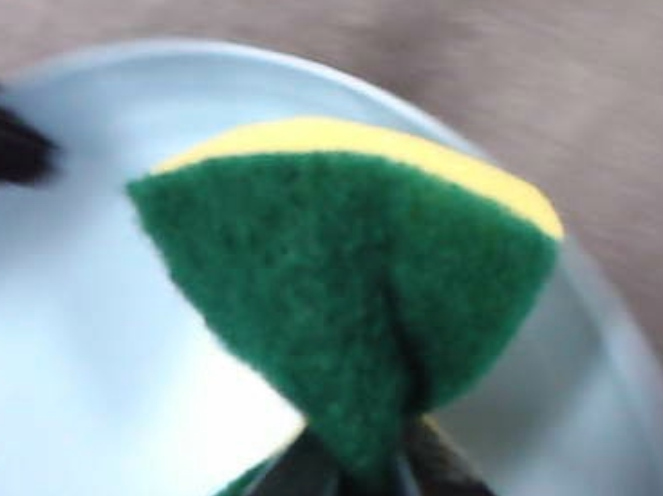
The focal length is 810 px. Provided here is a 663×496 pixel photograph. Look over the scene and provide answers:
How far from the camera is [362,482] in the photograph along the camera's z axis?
0.11 m

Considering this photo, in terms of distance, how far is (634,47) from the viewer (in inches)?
13.55

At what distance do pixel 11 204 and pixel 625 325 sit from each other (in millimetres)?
210

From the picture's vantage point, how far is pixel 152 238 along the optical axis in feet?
0.35

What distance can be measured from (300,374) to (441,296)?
0.02 meters

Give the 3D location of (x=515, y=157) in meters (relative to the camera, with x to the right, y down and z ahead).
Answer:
(0.076, -0.037, 0.332)

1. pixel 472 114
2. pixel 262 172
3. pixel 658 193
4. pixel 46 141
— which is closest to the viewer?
pixel 262 172

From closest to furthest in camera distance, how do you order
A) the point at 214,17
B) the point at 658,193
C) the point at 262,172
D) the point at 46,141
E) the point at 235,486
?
the point at 262,172, the point at 235,486, the point at 46,141, the point at 658,193, the point at 214,17

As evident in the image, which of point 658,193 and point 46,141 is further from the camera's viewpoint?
point 658,193

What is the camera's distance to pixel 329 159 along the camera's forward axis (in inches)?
4.05

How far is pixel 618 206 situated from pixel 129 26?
0.25 metres

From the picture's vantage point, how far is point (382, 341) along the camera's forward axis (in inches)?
4.26

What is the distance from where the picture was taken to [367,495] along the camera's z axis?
113 millimetres

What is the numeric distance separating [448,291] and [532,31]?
27.7cm

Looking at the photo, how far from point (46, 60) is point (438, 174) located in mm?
333

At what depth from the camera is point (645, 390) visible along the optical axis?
28.1 centimetres

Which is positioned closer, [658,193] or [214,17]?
[658,193]

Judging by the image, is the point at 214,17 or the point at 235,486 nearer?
the point at 235,486

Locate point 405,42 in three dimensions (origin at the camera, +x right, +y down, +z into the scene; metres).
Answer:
(0.034, -0.093, 0.369)

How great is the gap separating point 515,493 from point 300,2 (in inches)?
9.61

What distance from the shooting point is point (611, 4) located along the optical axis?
1.169ft

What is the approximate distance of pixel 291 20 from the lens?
0.39 m

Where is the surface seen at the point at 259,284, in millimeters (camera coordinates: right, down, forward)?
(-9, 5, 104)
